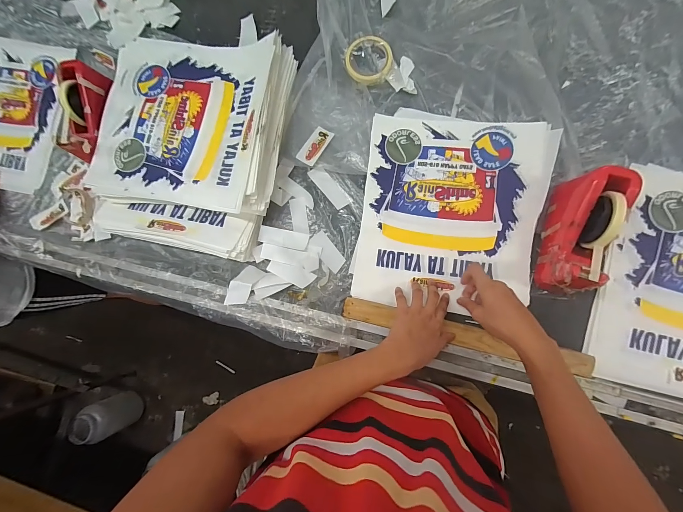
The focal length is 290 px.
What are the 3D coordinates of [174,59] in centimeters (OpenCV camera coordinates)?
(-35.1, -41.4, 61.9)

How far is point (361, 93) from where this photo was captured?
2.023 feet

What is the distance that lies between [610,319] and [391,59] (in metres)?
0.65

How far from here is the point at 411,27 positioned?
2.060ft

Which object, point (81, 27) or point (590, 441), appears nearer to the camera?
point (590, 441)

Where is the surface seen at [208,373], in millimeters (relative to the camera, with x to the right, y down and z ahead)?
(-655, 578, 1447)

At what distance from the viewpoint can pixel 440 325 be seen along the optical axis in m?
0.49

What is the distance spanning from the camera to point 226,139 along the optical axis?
0.58 metres

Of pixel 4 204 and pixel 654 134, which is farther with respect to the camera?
pixel 4 204

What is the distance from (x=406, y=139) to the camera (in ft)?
1.97

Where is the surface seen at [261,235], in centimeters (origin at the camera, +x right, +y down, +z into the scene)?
(-16.5, -4.2, 60.4)

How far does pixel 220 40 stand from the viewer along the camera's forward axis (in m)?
0.68

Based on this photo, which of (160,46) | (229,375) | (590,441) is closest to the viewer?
(590,441)

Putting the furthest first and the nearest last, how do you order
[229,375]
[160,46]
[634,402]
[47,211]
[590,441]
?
[229,375], [47,211], [160,46], [634,402], [590,441]

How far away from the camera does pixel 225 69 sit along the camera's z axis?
1.999 feet

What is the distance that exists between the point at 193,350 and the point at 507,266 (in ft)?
4.87

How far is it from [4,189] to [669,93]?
1.42m

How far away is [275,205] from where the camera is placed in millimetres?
614

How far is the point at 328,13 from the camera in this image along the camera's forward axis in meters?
0.64

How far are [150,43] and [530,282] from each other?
2.988ft

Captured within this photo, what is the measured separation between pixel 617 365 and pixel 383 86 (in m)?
0.68

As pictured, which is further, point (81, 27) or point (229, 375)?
point (229, 375)

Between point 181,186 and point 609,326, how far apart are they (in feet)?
2.74
